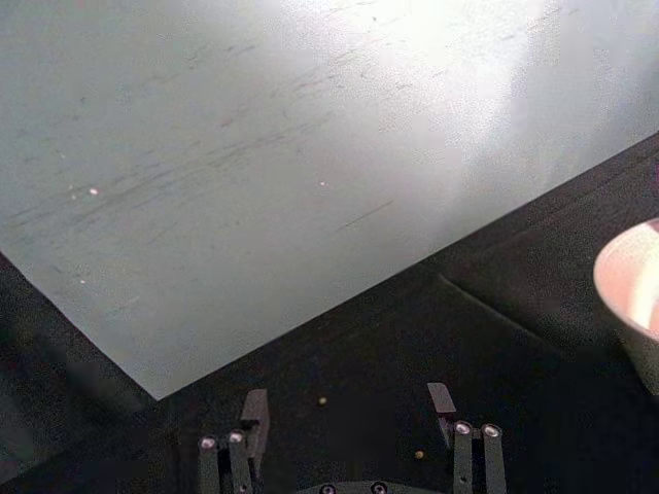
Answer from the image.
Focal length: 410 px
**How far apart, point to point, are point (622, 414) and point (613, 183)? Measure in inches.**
approx 11.8 in

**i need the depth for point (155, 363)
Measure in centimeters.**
Somewhere near 70.4 cm.

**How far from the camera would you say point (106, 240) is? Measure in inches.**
It's roughly 24.2 in from the lens.

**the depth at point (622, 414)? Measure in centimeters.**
Around 24.3 cm.

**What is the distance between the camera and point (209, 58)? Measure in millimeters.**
It's about 588 mm away.

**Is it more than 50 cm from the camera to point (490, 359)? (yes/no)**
no

